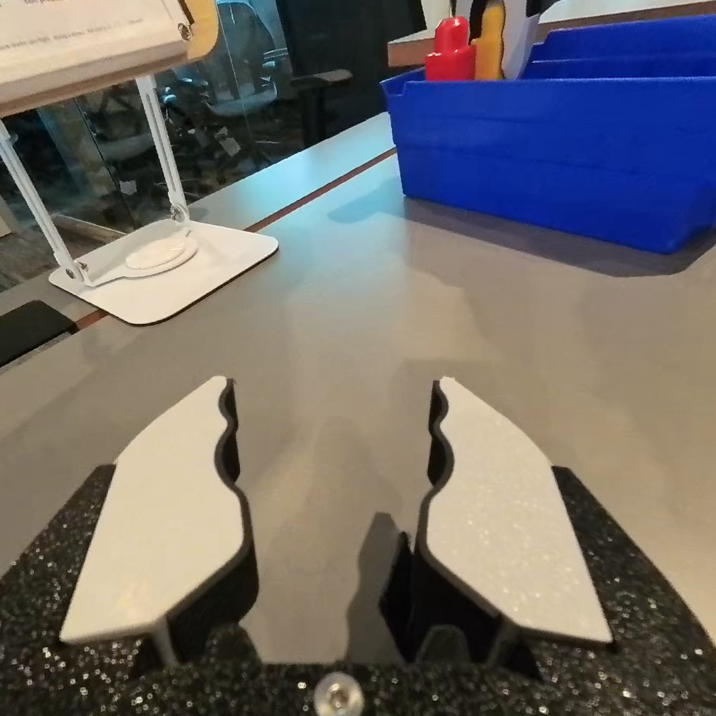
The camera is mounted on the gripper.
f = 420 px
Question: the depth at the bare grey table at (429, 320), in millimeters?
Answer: 295 millimeters.

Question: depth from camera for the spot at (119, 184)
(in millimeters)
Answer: 2795 millimeters.

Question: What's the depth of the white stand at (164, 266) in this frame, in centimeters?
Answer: 41.1 centimeters.

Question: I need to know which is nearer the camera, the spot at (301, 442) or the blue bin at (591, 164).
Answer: The spot at (301, 442).

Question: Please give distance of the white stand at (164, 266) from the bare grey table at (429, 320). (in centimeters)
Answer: 27.1 centimeters.

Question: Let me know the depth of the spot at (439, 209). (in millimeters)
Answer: 443 millimeters.

